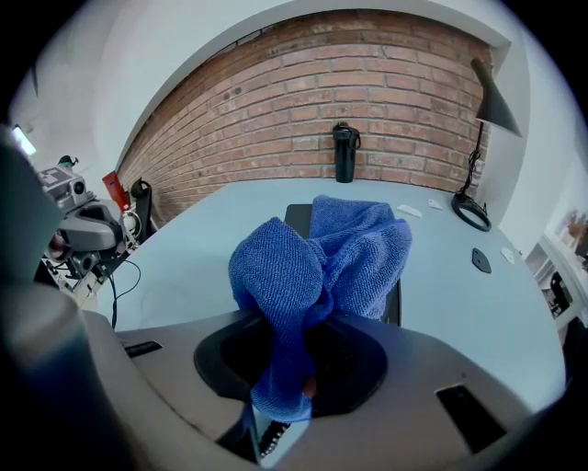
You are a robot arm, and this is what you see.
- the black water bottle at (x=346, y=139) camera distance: 390 mm.
